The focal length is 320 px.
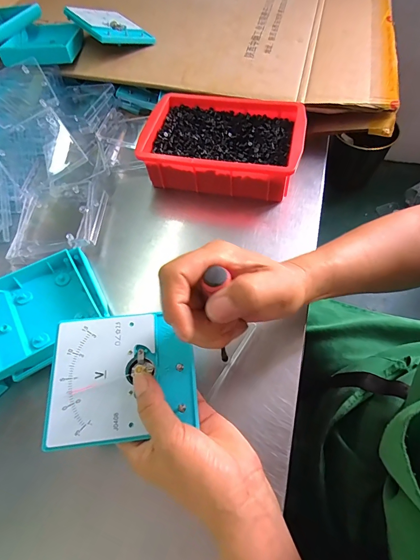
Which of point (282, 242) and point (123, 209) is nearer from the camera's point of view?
point (282, 242)

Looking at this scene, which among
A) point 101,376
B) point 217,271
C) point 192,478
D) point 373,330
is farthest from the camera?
point 373,330

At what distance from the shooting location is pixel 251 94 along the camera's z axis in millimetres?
439

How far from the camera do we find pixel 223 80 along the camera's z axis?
451mm

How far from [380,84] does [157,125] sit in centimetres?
32.2

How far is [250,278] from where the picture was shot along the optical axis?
18.9cm

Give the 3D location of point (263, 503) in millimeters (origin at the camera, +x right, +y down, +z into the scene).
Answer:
(37, 150, 227)

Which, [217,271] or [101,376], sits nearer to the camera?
[217,271]

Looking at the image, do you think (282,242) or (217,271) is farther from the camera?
(282,242)

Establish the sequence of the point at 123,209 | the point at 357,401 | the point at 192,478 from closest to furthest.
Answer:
1. the point at 192,478
2. the point at 357,401
3. the point at 123,209

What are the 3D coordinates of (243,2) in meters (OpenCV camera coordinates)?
(0.062, -0.507, 0.549)

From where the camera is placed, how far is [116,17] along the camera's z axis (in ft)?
1.662

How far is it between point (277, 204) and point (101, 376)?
28.6 cm

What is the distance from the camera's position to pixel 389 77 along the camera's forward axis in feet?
1.443

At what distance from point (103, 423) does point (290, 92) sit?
0.452m

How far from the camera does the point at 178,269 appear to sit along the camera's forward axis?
0.191 meters

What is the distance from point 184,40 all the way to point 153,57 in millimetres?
77

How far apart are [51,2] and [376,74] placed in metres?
0.588

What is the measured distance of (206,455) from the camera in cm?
22.5

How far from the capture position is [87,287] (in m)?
0.350

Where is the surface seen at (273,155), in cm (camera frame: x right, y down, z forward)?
(8.1, -15.8, 39.6)

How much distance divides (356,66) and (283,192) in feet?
0.792

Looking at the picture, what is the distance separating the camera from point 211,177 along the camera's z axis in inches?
15.67
